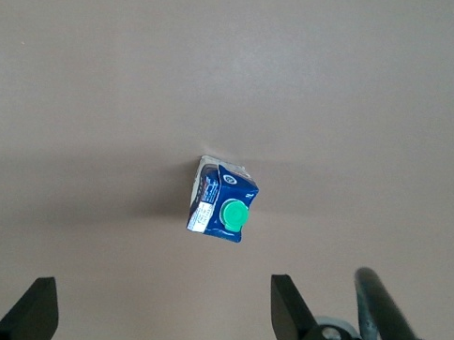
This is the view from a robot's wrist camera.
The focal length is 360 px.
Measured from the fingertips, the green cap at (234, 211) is 26.3cm away.
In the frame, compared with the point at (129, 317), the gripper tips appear higher.
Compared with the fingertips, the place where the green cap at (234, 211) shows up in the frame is higher.
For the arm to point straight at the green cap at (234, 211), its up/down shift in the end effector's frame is 4.1cm down.
